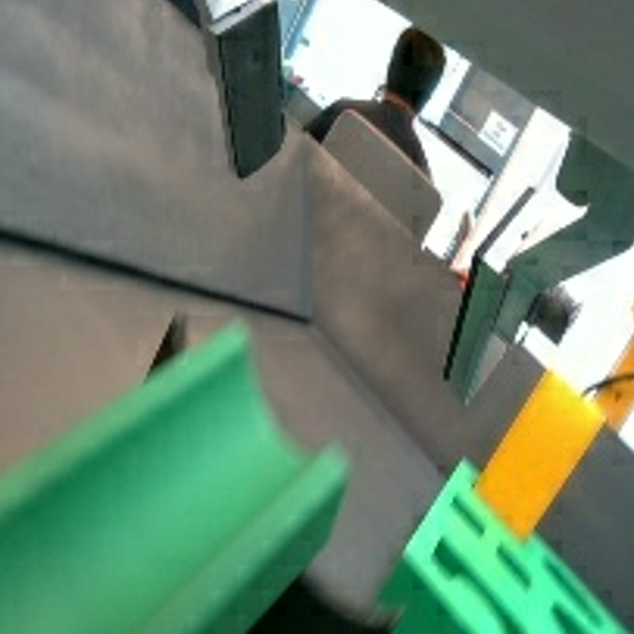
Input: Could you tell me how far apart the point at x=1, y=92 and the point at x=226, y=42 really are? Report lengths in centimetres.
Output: 25
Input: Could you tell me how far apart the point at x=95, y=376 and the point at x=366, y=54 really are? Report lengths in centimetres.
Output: 385
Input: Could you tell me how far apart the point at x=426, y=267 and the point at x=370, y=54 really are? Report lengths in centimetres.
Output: 347
